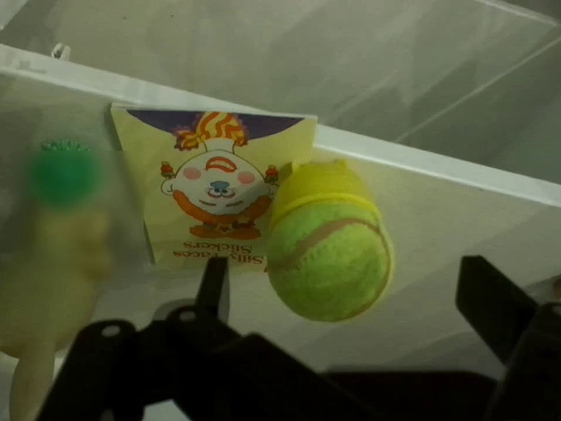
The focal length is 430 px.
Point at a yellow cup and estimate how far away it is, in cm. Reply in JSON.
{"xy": [325, 178], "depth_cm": 21.8}
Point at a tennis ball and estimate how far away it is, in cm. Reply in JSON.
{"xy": [330, 264], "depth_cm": 19.0}
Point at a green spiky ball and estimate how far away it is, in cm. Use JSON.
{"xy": [64, 176], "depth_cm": 22.4}
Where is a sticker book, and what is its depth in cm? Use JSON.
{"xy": [222, 193], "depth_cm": 25.8}
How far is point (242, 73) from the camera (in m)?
0.518
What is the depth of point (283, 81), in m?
0.523
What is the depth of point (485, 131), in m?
0.563
